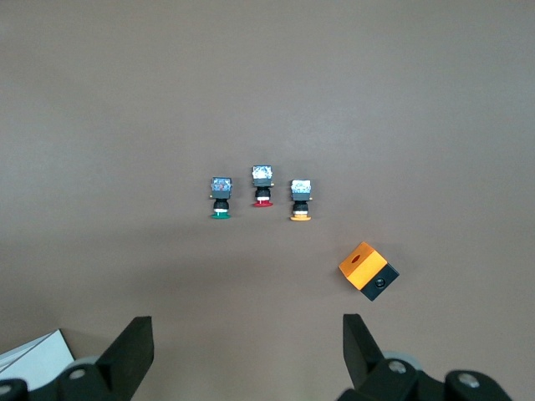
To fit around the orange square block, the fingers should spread 71 mm.
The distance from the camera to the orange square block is 574 mm.
